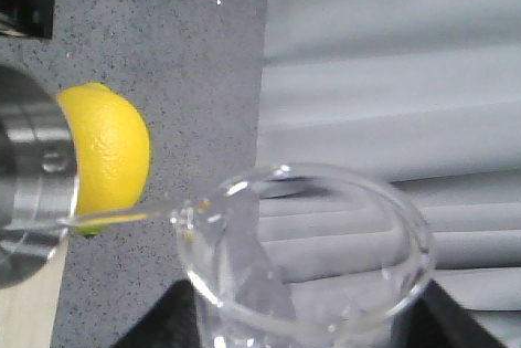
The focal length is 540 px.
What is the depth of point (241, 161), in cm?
65.6
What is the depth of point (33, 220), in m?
0.128
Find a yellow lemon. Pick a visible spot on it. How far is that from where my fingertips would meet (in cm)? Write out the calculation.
Where the fingertips would meet: pixel (312, 318), depth ≈ 11.7 cm
Yellow lemon: pixel (109, 130), depth ≈ 30.1 cm
Ahead = object depth - fingertip depth = 30.1 - 11.7 = 18.4 cm
Right of the fingertips ≈ -11.1 cm
Down from the fingertips ≈ -5.4 cm
Distance = sqrt(ahead^2 + right^2 + down^2) = sqrt(18.4^2 + (-11.1)^2 + (-5.4)^2) = 22.2 cm
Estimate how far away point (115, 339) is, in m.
0.412
